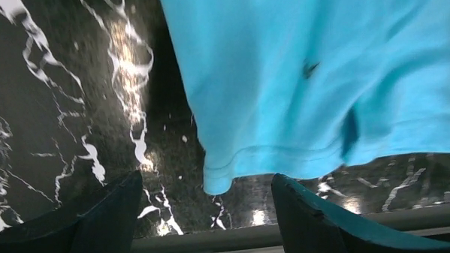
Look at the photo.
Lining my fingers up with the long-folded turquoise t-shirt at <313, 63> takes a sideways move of 6.0cm right.
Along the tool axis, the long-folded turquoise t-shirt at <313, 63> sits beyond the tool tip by 6.2cm.
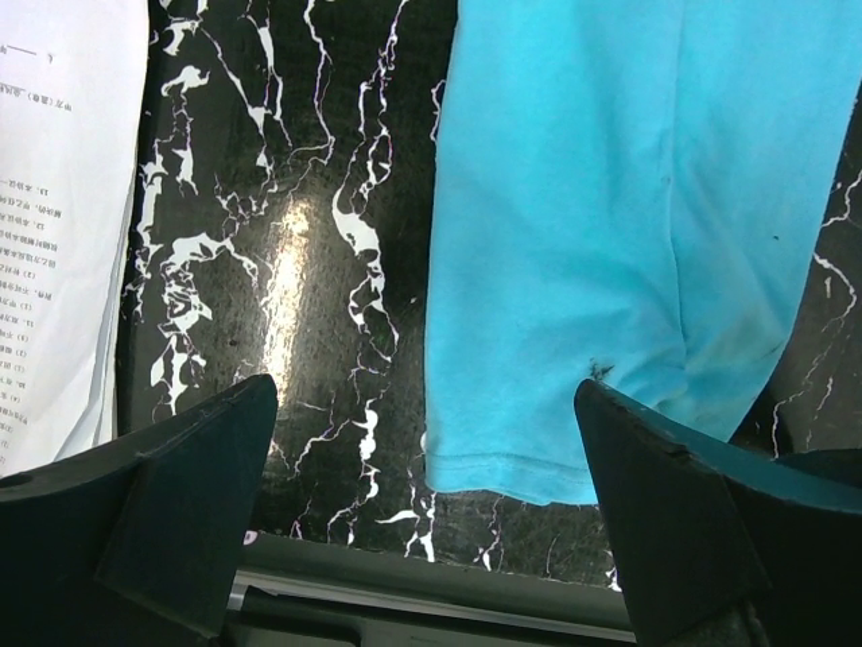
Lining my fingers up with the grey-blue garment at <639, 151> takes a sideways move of 9.7cm right.
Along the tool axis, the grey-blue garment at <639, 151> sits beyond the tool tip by 13.9cm.
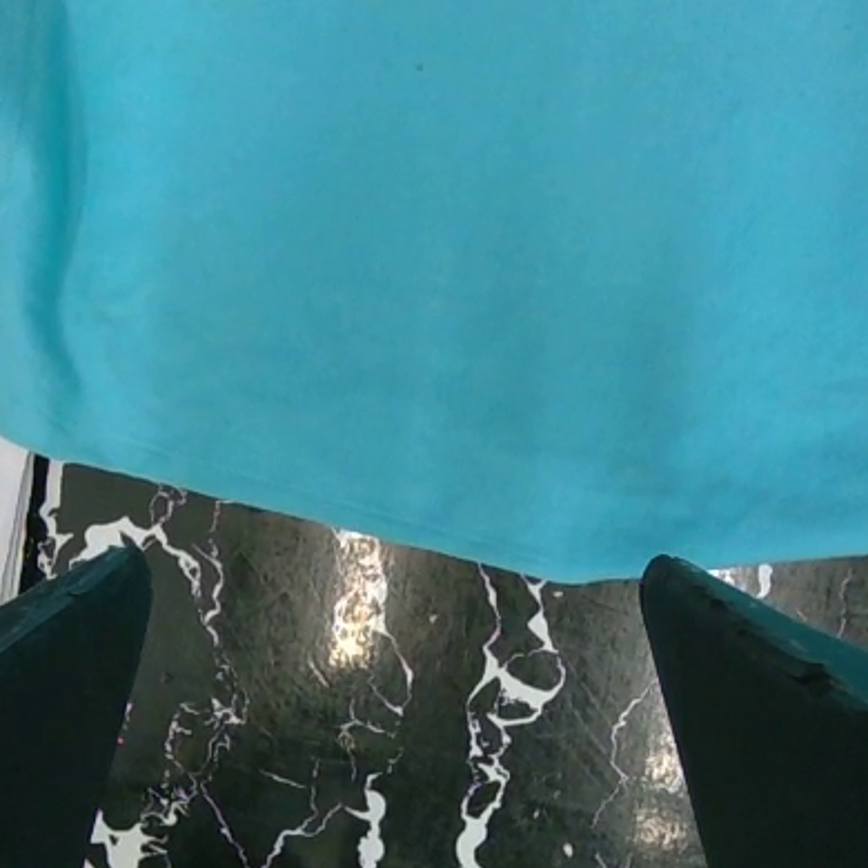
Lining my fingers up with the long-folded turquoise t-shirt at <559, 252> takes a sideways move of 4.5cm right.
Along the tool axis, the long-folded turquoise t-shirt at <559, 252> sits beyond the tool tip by 12.8cm.
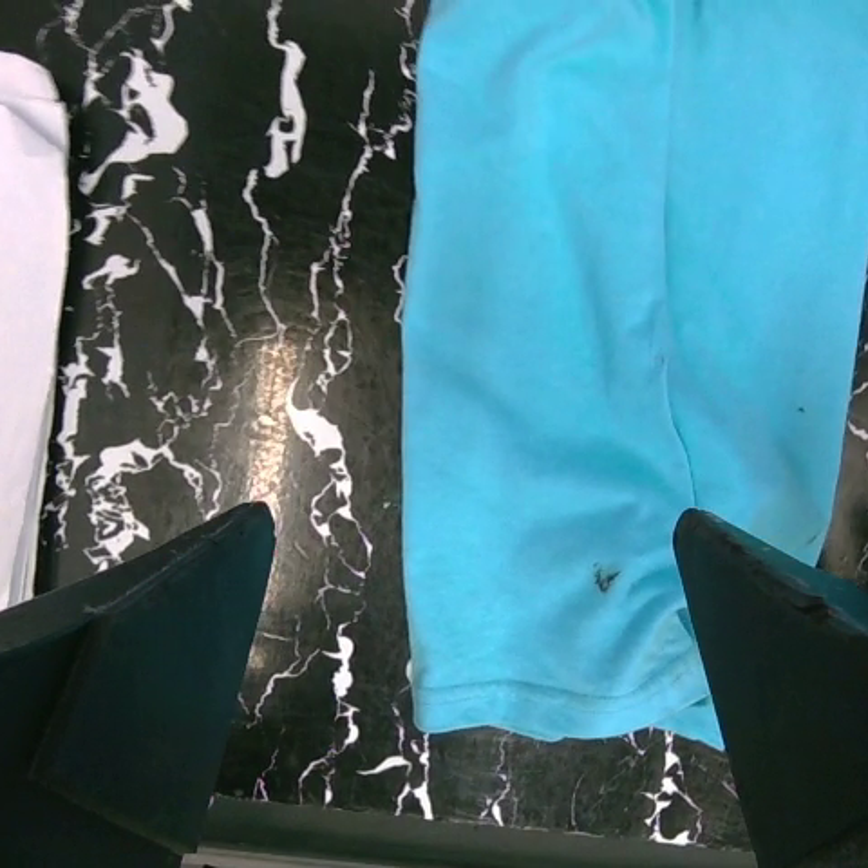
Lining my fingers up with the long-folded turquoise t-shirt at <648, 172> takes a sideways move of 6.6cm right.
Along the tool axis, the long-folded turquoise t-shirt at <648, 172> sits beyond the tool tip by 17.9cm.
